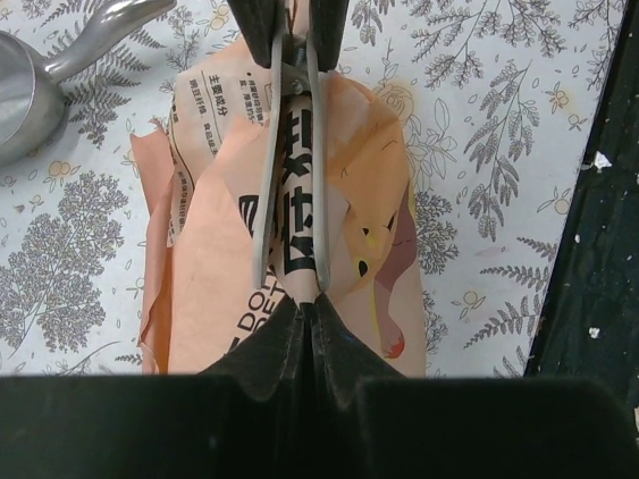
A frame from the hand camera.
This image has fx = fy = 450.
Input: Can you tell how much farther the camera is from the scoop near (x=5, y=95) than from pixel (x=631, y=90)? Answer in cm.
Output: 5.8 cm.
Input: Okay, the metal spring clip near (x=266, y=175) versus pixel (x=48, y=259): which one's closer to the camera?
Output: The metal spring clip near (x=266, y=175).
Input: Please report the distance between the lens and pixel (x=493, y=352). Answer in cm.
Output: 24.7 cm.
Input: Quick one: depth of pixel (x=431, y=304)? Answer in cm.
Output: 25.5 cm.
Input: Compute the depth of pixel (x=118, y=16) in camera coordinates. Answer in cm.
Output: 25.9 cm.
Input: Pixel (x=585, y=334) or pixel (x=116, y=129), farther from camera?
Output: Pixel (x=116, y=129).
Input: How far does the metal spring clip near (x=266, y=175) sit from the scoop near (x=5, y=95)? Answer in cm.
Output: 30.2 cm.
